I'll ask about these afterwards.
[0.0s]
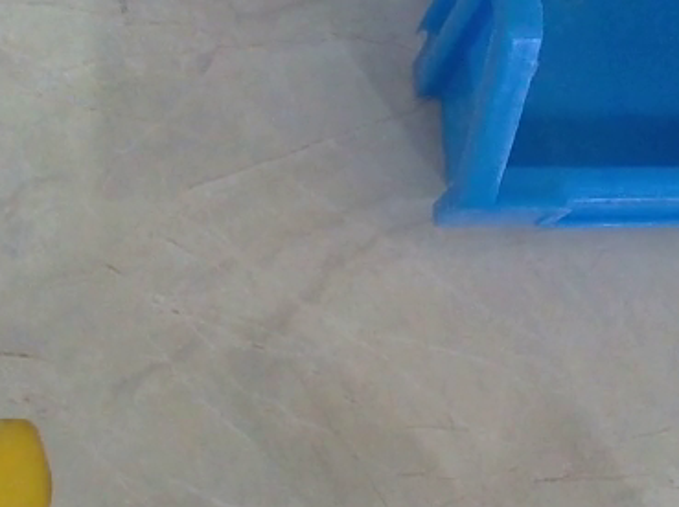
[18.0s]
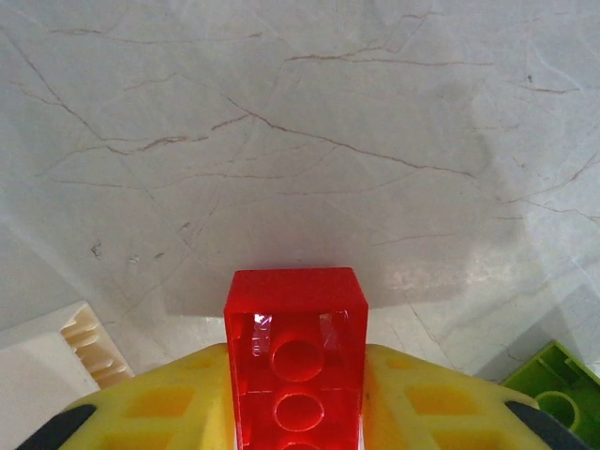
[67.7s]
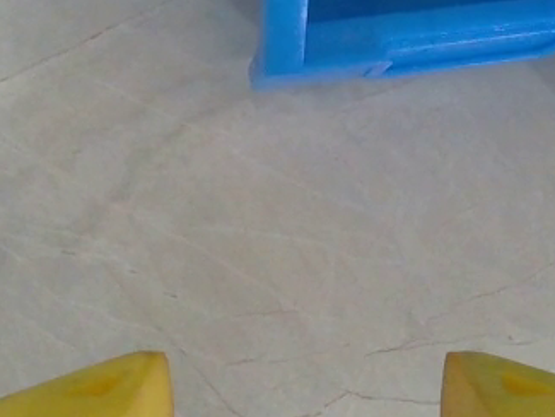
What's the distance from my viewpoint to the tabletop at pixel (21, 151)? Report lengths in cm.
24.2 cm
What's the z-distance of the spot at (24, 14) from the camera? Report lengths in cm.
24.1 cm
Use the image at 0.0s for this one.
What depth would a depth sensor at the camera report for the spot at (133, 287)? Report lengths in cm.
27.3 cm
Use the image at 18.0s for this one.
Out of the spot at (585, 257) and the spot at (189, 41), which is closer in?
the spot at (189, 41)
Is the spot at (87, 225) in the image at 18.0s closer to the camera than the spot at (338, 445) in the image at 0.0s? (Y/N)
Y
